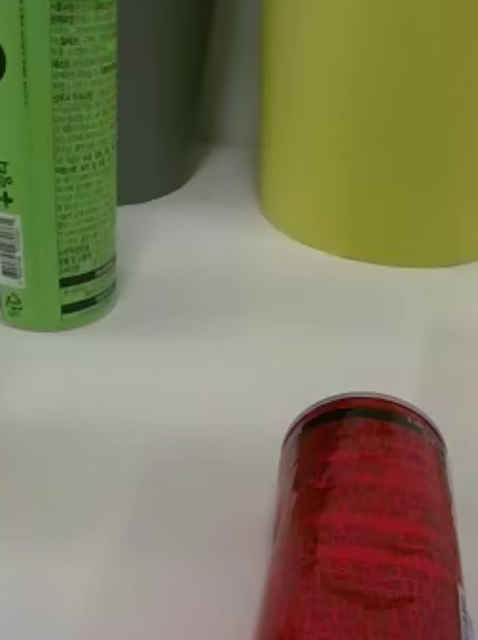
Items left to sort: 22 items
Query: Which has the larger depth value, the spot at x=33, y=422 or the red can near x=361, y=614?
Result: spot at x=33, y=422
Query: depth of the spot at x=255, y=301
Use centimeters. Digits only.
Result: 37.6
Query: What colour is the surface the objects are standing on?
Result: White.
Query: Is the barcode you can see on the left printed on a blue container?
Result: No, the container is green.
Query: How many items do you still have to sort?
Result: 22 items.
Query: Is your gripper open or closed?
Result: Can't tell; the gripper isn't in view.
